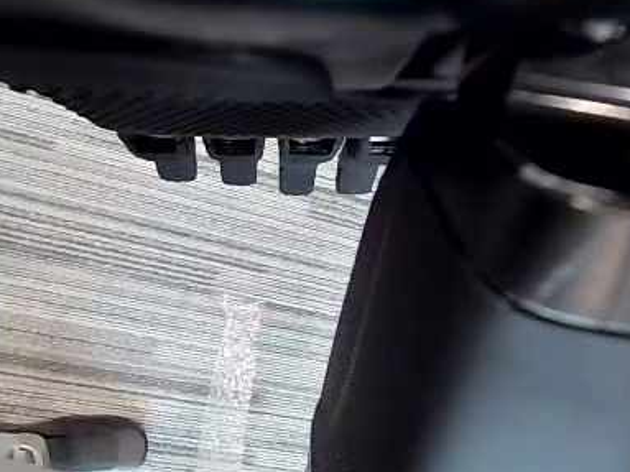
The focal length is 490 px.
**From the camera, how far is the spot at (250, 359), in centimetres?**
Approx. 55.4 centimetres.

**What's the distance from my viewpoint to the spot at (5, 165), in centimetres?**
Approx. 49.3 centimetres.

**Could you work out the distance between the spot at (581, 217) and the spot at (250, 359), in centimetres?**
Approx. 54.6 centimetres.

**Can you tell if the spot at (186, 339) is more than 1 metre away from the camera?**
No.

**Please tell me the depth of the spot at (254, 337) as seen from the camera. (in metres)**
Approx. 0.559 metres.

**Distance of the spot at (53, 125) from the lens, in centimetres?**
Approx. 51.5 centimetres.

